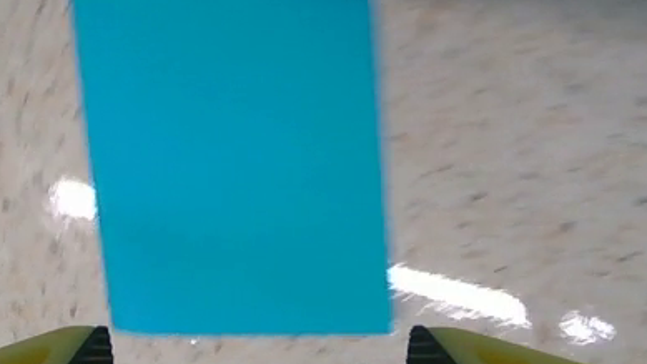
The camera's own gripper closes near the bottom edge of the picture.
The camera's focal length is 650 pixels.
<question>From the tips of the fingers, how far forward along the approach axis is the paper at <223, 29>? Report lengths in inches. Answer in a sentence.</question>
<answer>The paper at <223, 29> lies ahead of the gripper tips, along the gripper axis, by 4.9 in.</answer>
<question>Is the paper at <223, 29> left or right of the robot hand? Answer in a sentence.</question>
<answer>Relative to the end effector, the paper at <223, 29> falls on the left.</answer>
